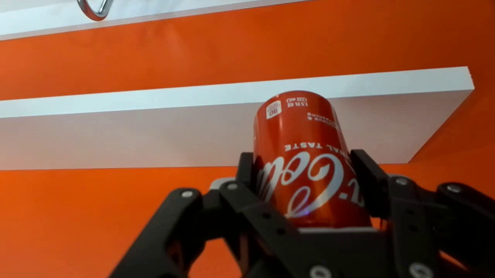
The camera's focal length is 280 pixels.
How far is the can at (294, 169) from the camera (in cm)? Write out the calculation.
True size ≈ 5.1 cm
Edges: (256, 182), (348, 152)
Size in pixels = √((348 - 256)² + (182 - 152)²) = 97 px
Distance = focal length · true size / size in pixels = 280 · 5.1 / 97 = 14.7 cm
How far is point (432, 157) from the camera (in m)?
0.436
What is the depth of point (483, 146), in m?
0.431
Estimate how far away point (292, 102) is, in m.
0.167
